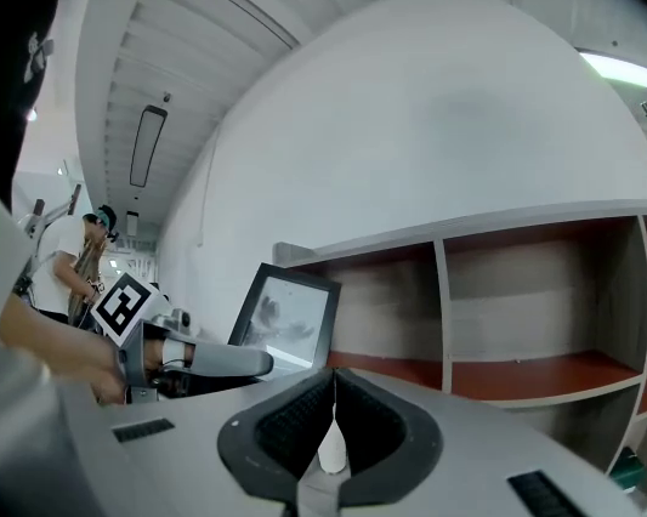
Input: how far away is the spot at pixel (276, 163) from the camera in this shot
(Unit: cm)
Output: 68.3 centimetres
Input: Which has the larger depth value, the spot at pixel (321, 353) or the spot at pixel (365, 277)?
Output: The spot at pixel (365, 277)
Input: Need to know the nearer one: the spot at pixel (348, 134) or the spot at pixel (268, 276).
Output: The spot at pixel (268, 276)
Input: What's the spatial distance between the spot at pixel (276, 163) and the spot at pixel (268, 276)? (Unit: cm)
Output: 61.4 centimetres
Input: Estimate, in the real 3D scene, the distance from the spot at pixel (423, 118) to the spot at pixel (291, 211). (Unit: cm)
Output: 44.7 centimetres
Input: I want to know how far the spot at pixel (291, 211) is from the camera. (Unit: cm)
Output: 57.8 centimetres
